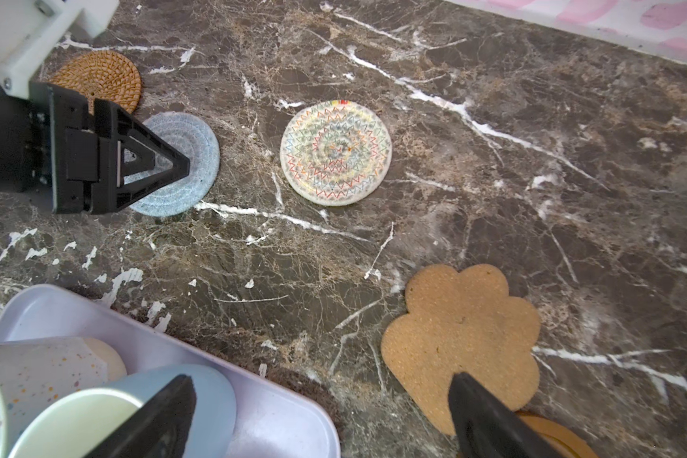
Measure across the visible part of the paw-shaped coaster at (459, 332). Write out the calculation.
Actual span ≈ 11.8 cm
Edges: (405, 390), (523, 298)
Span in the image = √((523 − 405)² + (390 − 298)²) = 150 px
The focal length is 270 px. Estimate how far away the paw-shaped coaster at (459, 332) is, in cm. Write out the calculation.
Depth = focal length × actual span / span in the image = 270 × 11.8 / 150 = 21.2 cm
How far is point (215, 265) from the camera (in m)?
0.243
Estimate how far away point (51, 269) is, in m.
0.251
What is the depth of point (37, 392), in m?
0.149
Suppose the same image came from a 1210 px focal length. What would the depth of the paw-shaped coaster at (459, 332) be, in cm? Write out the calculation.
Depth = focal length × actual span / span in the image = 1210 × 11.8 / 150 = 95.2 cm
